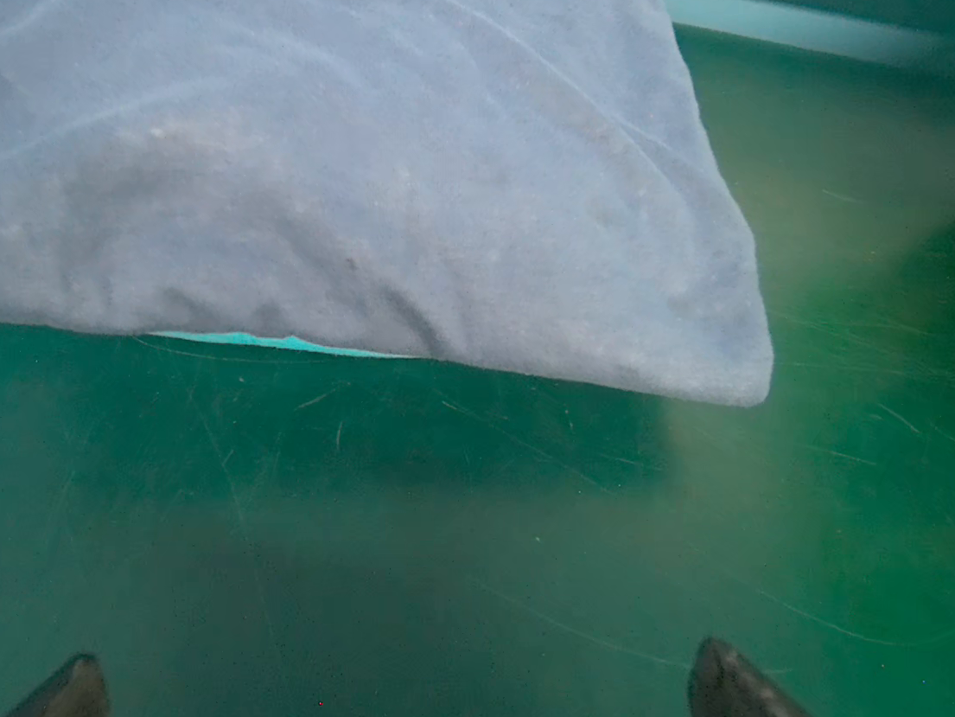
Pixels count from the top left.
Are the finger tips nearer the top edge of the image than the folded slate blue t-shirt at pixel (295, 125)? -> no
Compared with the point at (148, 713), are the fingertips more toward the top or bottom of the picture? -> top
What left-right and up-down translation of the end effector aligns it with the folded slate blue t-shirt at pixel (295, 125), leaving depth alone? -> left: 2.3 cm / up: 5.9 cm
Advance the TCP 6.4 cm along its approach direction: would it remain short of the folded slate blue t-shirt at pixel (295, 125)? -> yes
